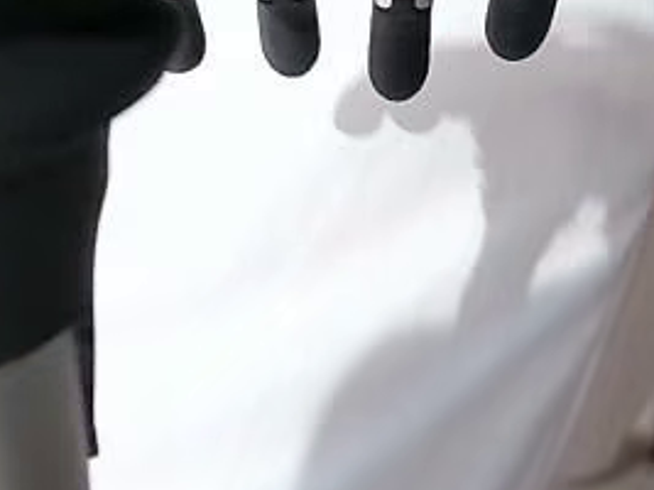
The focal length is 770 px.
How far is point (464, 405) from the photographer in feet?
0.99

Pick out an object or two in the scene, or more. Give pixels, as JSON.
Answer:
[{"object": "sheet", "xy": [358, 378]}]

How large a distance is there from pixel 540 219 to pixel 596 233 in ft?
0.07

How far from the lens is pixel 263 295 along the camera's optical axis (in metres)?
0.31

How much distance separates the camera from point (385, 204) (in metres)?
0.30

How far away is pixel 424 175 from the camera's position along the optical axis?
302 millimetres

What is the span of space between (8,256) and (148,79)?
2.3 centimetres

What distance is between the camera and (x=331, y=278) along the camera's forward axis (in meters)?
0.30

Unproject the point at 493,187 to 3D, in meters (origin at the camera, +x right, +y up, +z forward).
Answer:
(0.064, 0.022, 0.301)

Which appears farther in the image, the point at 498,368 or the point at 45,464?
the point at 498,368

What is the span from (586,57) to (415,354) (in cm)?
12.9

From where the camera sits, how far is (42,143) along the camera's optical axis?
2.87 inches

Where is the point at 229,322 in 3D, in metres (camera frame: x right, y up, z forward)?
(-0.040, -0.031, 0.310)

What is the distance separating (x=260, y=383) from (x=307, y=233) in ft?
0.21

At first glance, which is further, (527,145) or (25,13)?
(527,145)

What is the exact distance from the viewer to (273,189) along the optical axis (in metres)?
0.30

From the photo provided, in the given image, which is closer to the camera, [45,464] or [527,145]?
[45,464]

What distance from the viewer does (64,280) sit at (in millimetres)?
85
